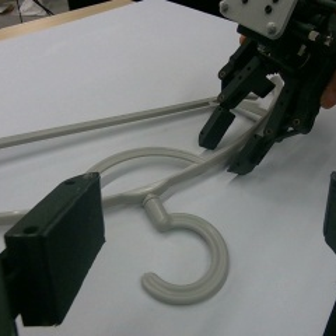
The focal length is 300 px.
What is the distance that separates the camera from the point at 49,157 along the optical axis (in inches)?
10.95

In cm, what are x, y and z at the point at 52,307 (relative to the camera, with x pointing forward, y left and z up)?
(7.2, 2.7, -3.2)

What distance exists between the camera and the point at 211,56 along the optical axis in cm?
45.4

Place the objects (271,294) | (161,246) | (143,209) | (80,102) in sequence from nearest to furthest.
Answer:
(271,294) < (161,246) < (143,209) < (80,102)

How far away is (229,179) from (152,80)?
0.188 metres

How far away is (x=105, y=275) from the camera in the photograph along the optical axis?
20.0 cm

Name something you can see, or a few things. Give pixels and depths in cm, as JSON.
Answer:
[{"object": "hook", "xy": [207, 286], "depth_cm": 19.3}]

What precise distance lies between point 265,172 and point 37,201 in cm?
19.5

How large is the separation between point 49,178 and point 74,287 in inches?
7.63

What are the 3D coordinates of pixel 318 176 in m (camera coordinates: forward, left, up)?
(0.275, -0.142, -0.009)

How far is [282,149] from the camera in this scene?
304mm

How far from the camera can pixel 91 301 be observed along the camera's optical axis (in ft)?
0.614

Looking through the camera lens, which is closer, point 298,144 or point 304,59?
point 304,59

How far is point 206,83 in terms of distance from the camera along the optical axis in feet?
1.285

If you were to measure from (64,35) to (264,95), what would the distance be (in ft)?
1.127

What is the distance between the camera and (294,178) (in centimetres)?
27.3

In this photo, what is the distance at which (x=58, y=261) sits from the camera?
7.3 cm

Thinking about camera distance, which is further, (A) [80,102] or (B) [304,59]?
(A) [80,102]
